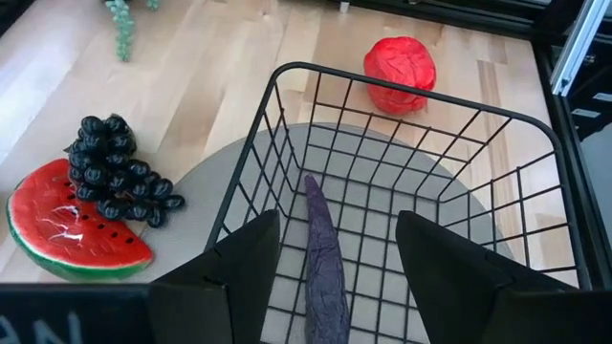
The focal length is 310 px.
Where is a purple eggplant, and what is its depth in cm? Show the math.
Position in the image: (325, 257)
Opposite edges: (306, 259), (341, 259)
Span in the image = 341 - 306 = 35 px
True span ≈ 3.2 cm
Depth = focal length * true span / span in the image = 310 * 3.2 / 35 = 28.3 cm
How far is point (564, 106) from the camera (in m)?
0.427
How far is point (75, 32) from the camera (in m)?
0.410
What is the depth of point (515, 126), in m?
0.405
